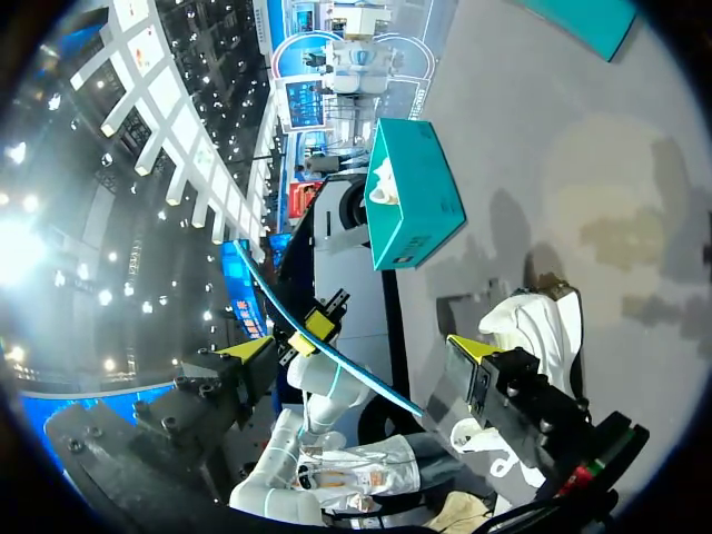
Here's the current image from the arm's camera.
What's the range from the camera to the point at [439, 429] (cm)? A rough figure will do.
It's roughly 57 centimeters from the lens.
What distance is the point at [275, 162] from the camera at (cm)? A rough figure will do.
Around 682 centimeters.
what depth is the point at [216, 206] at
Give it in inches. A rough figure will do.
220 inches or so.
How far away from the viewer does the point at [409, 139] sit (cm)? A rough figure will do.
Roughly 50 centimeters.
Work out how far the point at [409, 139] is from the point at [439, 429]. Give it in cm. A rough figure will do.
About 84 centimeters apart.
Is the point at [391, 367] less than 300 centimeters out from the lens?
yes
